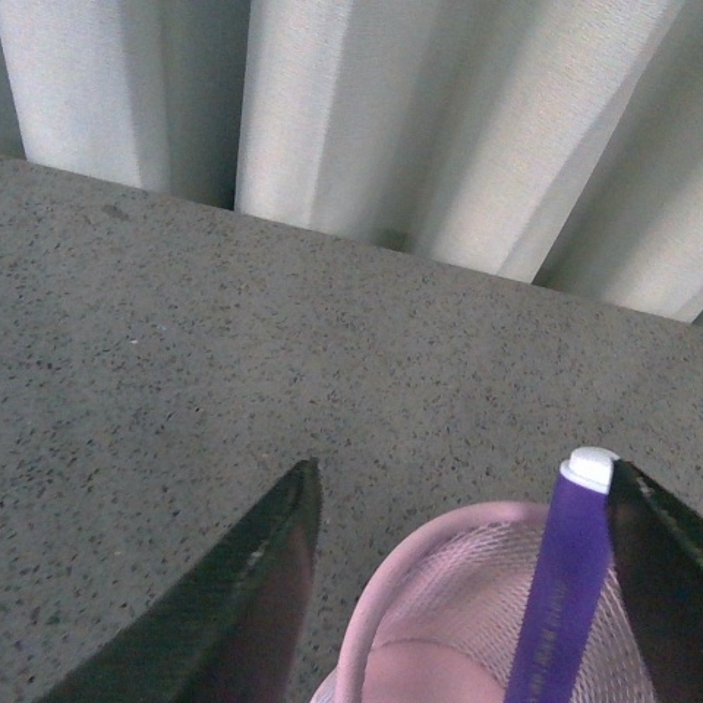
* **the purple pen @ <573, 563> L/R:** Right
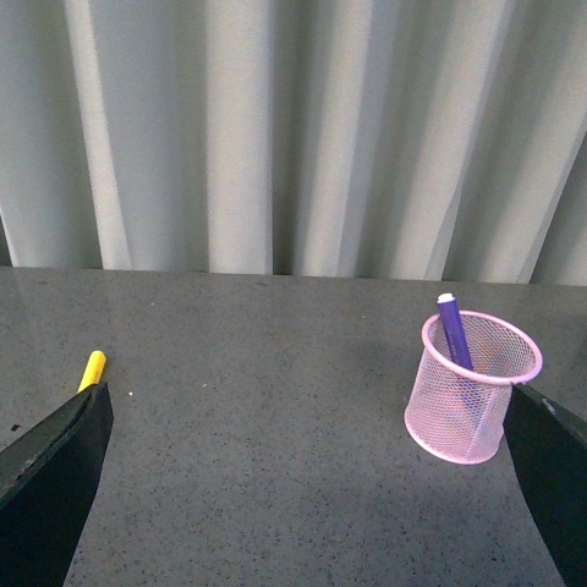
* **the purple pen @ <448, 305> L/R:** Right
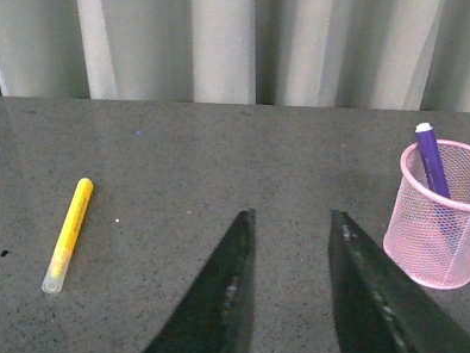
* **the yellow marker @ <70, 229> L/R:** Left
